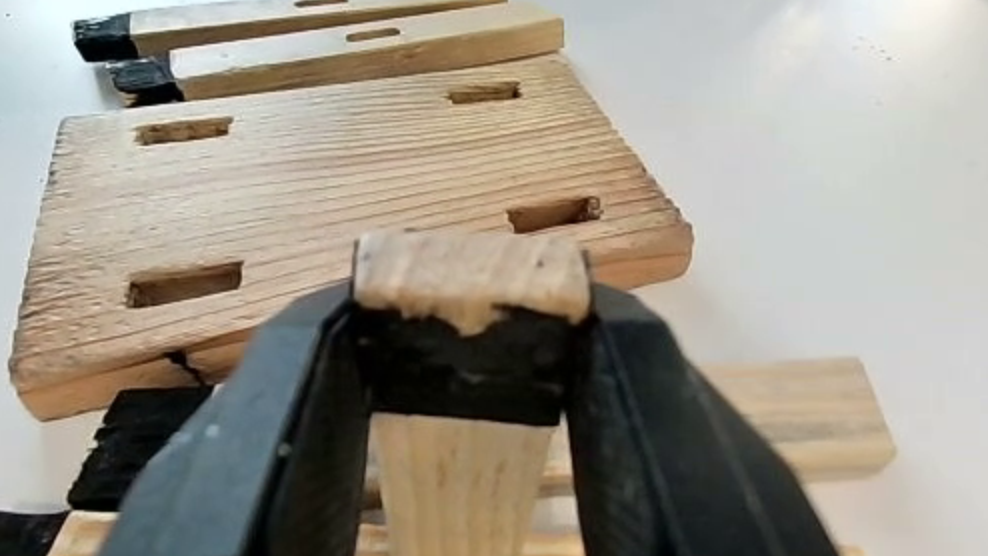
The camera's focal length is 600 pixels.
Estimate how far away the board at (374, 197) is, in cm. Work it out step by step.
Actual size ≈ 20.6 cm
Opposite edges: (26, 276), (623, 141)
Apparent size = √((623 - 26)² + (276 - 141)²) = 612 px
Depth = focal length · actual size / apparent size = 600 · 20.6 / 612 = 20.2 cm
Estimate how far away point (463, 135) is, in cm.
23.9
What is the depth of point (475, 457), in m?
0.093
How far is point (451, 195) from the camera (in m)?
0.214
